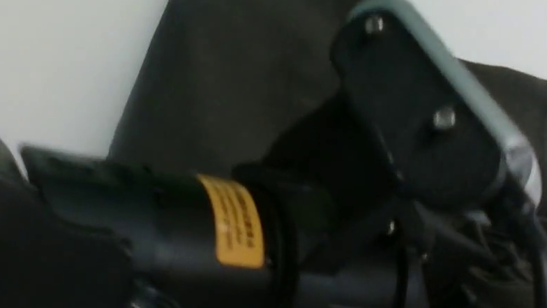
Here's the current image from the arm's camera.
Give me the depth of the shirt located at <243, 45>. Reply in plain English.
In this image, the depth of the shirt located at <243, 45> is roughly 41.7 centimetres.
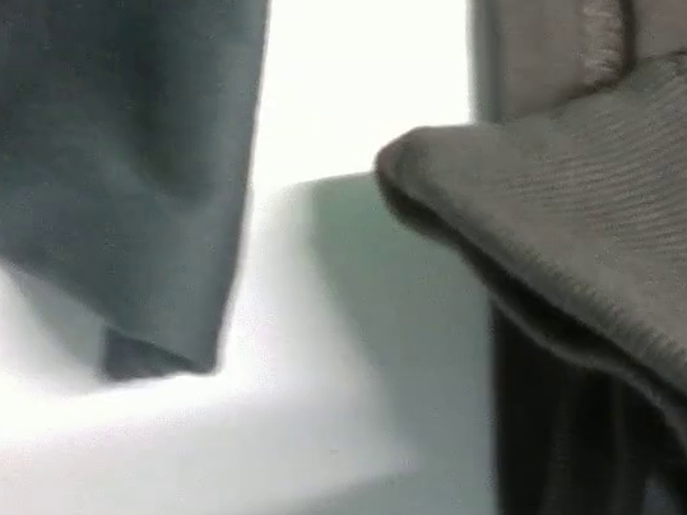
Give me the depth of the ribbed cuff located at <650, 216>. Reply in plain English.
In this image, the depth of the ribbed cuff located at <650, 216> is roughly 15.3 centimetres.
